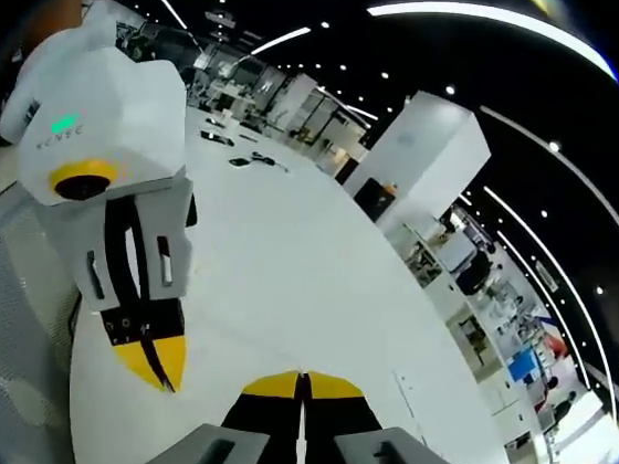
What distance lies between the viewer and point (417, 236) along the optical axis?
239.7cm

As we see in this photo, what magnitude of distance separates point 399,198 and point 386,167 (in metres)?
0.486

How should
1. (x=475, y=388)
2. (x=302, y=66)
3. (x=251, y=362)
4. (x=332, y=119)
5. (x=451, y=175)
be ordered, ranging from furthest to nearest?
(x=332, y=119) → (x=302, y=66) → (x=451, y=175) → (x=475, y=388) → (x=251, y=362)

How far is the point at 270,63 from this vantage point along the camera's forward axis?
4577mm

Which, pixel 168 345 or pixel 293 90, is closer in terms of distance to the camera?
pixel 168 345

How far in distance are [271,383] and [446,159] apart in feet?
9.185

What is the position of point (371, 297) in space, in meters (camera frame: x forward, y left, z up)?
(0.654, -0.186, -0.191)

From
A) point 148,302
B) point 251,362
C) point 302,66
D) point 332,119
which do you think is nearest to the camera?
point 148,302

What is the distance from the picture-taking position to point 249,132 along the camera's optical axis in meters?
1.419

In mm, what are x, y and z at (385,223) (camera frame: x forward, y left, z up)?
(2508, -838, 104)

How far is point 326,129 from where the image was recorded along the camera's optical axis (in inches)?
227.76

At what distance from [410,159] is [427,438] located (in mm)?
2643

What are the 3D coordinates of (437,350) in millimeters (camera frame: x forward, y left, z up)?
(653, -455, -399)

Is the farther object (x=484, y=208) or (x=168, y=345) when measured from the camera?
(x=484, y=208)

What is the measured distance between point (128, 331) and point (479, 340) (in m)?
4.559

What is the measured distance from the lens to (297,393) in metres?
0.080

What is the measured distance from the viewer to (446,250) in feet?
6.757

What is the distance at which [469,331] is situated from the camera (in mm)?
3139

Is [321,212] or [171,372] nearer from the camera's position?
[171,372]

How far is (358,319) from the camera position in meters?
0.522

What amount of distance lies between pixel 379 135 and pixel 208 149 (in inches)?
113.40

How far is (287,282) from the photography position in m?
0.477

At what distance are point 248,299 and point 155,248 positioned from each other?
28.9 cm
